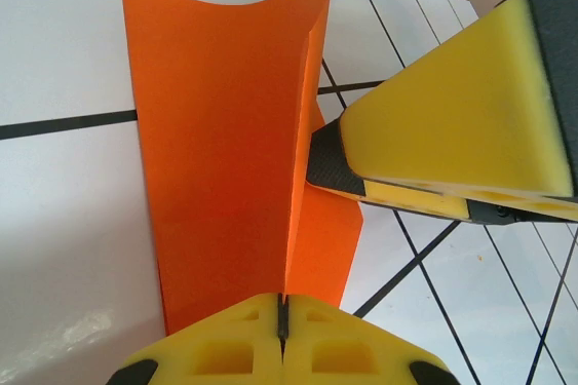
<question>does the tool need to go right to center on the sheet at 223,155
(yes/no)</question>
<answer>no</answer>
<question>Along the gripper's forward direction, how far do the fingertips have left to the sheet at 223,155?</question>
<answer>around 6.3 cm</answer>
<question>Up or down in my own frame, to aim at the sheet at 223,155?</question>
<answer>up</answer>
